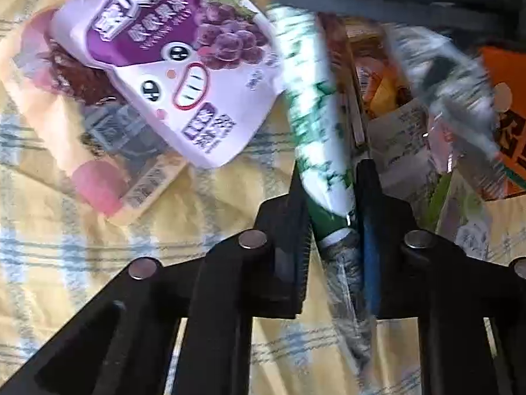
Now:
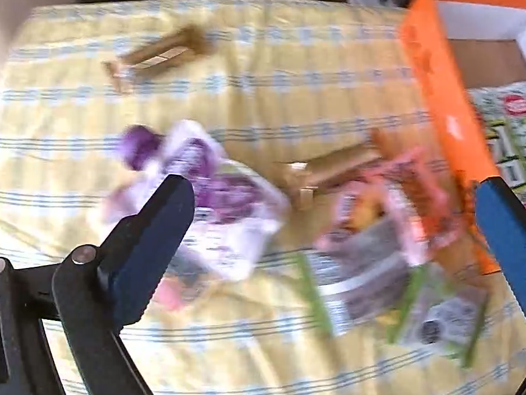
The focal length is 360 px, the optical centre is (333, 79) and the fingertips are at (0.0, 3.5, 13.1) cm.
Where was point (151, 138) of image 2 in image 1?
out of view
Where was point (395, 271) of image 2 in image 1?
[421, 175]
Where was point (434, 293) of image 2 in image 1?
[460, 211]
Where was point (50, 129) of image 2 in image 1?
out of view
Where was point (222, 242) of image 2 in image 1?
[203, 96]
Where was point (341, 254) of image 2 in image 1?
[364, 139]
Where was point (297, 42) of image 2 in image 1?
out of view
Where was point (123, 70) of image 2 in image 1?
out of view
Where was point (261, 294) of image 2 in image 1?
[242, 194]
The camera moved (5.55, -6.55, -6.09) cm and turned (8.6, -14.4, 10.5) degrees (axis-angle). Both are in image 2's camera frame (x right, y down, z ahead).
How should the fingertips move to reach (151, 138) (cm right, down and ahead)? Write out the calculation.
Same point in image 1: out of view, so can't triangulate
Depth by eye ≈ 21.7 cm
Right of the camera ≈ -12.2 cm
Down from the camera ≈ 3.9 cm
From the fingertips = (right, down, depth) - fingertips = (-12.2, 3.9, 21.7) - (0.0, 3.5, 13.1) = (-12.2, 0.4, 8.6) cm
Between the fingers? no
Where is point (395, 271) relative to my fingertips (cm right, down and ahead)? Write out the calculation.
Same point in image 1: (421, 175)
Lens distortion: large, but it mostly cancels out here
Without the rotation = (421, 175) rotated by (-8.6, 14.4, -10.5) degrees = (558, 220)
Disparity in x = 558 - 395 = 163 px
Pixels from centre = 558 - 333 = 225 px
Depth = (focal length × move right - pixels from centre × move ahead) / disparity = (360 × 5.55 - 225 × (-6.09)) / 163 = (1998 - (-1370.25)) / 163 = 3368.25 / 163 = 20.7 cm
Right of the camera ≈ 4.0 cm
Down from the camera ≈ 12.4 cm
From the fingertips = (right, down, depth) - fingertips = (4.0, 12.4, 20.7) - (0.0, 3.5, 13.1) = (4.0, 8.9, 7.6) cm
Between the fingers? no
